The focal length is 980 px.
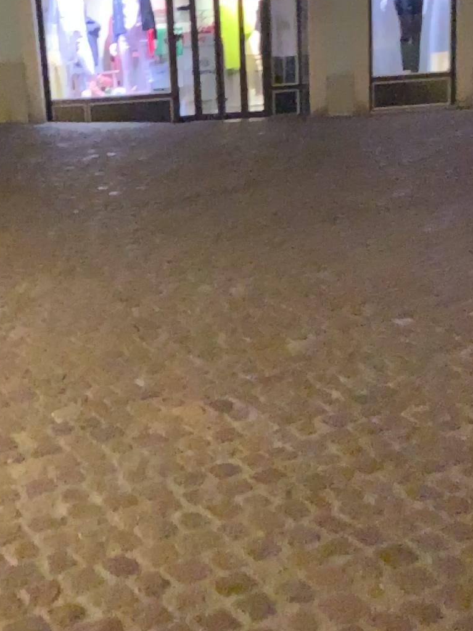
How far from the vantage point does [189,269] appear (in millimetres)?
4874

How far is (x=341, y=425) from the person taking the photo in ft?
10.5

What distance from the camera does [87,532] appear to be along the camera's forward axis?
2.56m

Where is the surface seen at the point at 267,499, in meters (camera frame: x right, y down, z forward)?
(0.09, 0.52, 2.74)

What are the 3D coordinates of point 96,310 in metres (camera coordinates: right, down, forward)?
(-0.61, -0.02, 4.26)

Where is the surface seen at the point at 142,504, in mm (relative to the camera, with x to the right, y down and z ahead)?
(-261, 528, 2708)

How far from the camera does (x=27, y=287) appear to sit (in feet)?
14.9

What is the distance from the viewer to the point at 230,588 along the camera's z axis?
2320 mm

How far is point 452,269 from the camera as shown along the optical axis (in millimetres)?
4884

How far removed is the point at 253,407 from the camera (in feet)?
10.9

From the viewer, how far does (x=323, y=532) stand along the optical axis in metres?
2.57

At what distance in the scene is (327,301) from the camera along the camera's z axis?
4.41 m
